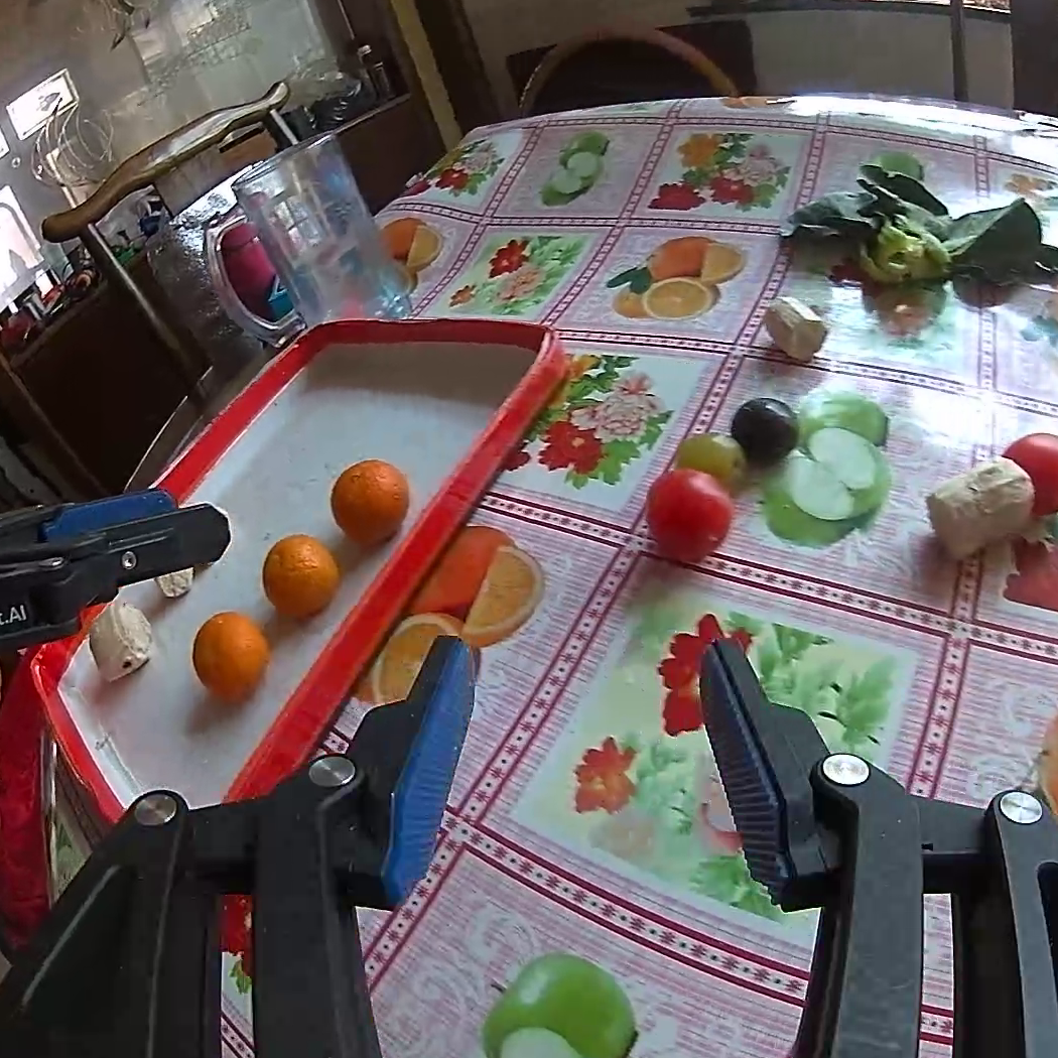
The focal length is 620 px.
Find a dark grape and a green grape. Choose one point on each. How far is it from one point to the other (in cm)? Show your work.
Dark grape: pixel (765, 430), depth ≈ 23.4 cm
Green grape: pixel (711, 455), depth ≈ 22.7 cm
Offset across the image ≈ 2.6 cm
Depth offset = 23.4 - 22.7 = 0.7 cm
Total distance = √(offset across the image² + depth offset²) = √(2.6² + 0.7²) = 2.7 cm
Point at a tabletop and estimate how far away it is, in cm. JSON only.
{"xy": [918, 667], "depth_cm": 17.0}
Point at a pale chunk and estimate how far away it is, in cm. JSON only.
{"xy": [981, 506], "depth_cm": 17.6}
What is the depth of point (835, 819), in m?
0.069
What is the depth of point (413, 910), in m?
0.156
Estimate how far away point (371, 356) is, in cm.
37.6
